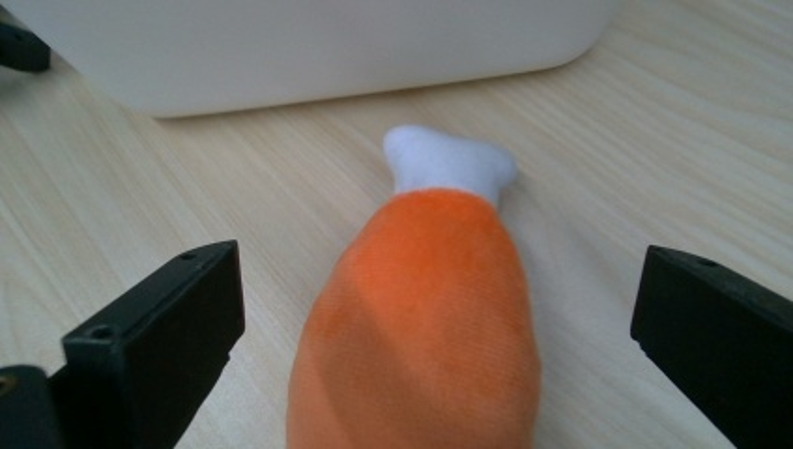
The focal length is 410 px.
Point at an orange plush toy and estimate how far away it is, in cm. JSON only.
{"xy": [418, 369], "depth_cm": 10.7}
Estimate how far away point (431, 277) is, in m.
0.118
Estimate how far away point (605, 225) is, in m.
0.170
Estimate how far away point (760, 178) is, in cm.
17.3
